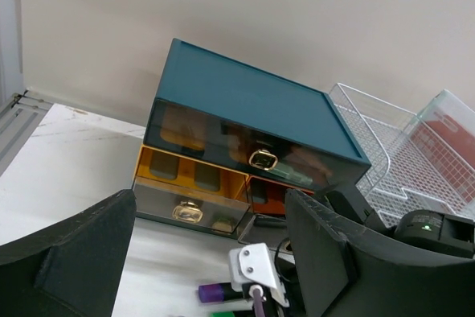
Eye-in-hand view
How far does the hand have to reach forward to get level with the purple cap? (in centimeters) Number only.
5.6
